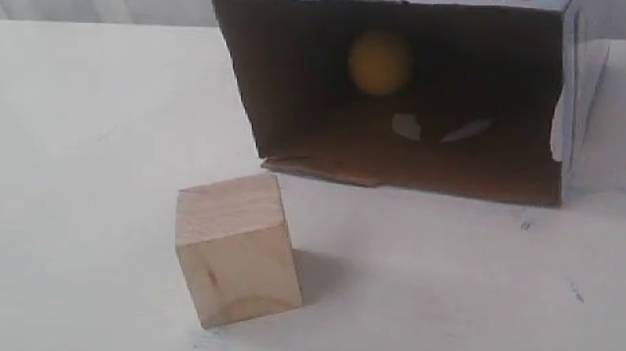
Quick one: is the yellow tennis ball at 381,59 under 3 cm wide?
No

